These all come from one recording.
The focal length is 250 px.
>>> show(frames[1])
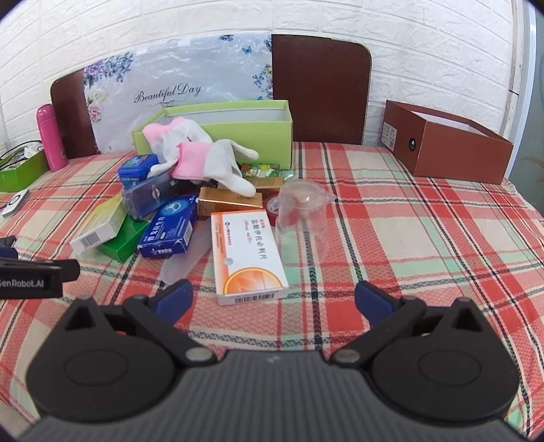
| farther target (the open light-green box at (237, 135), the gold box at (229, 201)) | The open light-green box |
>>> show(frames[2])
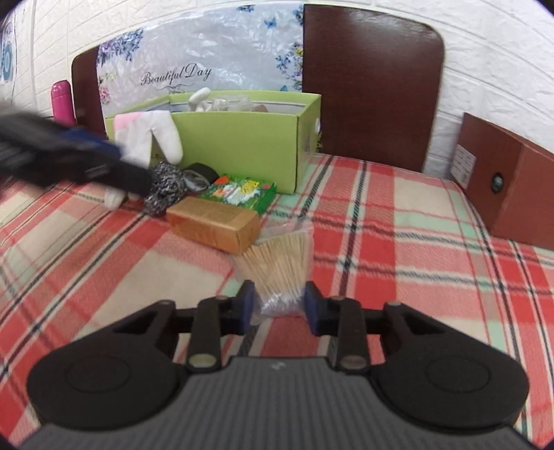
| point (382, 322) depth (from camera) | 0.085 meters |
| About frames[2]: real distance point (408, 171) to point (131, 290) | 0.369 meters |
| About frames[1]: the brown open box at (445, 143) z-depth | 0.364 meters |
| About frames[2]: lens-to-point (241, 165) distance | 0.266 meters |
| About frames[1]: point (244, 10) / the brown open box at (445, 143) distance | 0.479 meters |
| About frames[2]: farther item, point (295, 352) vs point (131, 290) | Point (131, 290) |
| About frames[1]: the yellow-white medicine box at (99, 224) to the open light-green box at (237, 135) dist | 0.244 meters |
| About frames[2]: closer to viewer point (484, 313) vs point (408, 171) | Point (484, 313) |
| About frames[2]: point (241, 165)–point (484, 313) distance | 0.269 meters |
